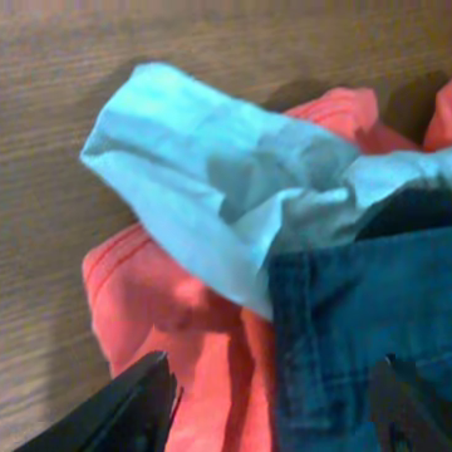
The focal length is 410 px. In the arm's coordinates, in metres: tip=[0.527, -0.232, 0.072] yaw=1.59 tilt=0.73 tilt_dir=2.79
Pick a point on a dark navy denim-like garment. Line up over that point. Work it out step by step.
Dark navy denim-like garment: pixel (451, 313)
Going straight down, the gripper lands at: (228, 358)
Gap right in the picture ≈ 0.069 m
Gap up in the picture ≈ 0.015 m
Picture right, in the arm's axes = (cos(yaw), sin(yaw)) = (cos(1.59), sin(1.59)) = (-0.019, 1.000)
Picture up, in the arm's axes = (-sin(yaw), cos(yaw)) = (-1.000, -0.019)
Move = gap right × picture right + gap up × picture up = 0.069 × (-0.019, 1.000) + 0.015 × (-1.000, -0.019) = (-0.016, 0.069) m
Target = tip + move = (0.527, -0.232) + (-0.016, 0.069) = (0.511, -0.163) m
Length of the move = √((-0.016)² + 0.069²) = 0.071 m
Lined up before the move (within 0.02 m)? 0.071 ≥ 0.02, so no
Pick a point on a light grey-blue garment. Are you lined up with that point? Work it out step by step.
Light grey-blue garment: pixel (212, 176)
Going straight down, the gripper lands at: (228, 358)
Gap right in the picture ≈ -0.007 m
Gap up in the picture ≈ 0.068 m
Picture right, in the arm's axes = (cos(yaw), sin(yaw)) = (cos(1.59), sin(1.59)) = (-0.019, 1.000)
Picture up, in the arm's axes = (-sin(yaw), cos(yaw)) = (-1.000, -0.019)
Move = gap right × picture right + gap up × picture up = -0.007 × (-0.019, 1.000) + 0.068 × (-1.000, -0.019) = (-0.068, -0.008) m
Target = tip + move = (0.527, -0.232) + (-0.068, -0.008) = (0.459, -0.240) m
Length of the move = √((-0.068)² + (-0.008)²) = 0.068 m
Lined up (within 0.02 m)? 0.068 ≥ 0.02, so no
